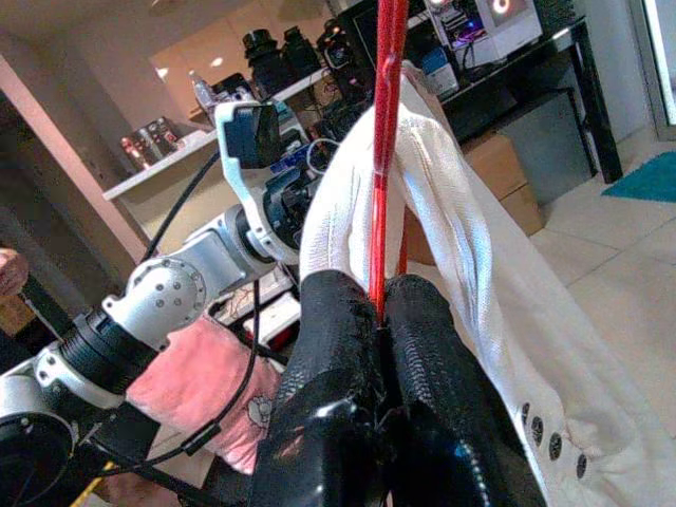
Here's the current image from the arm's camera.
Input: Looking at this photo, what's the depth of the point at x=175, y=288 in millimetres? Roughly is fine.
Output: 324 mm.
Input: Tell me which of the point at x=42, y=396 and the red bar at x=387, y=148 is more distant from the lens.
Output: The point at x=42, y=396.
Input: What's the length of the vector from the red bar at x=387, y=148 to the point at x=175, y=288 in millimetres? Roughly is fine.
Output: 262 mm.
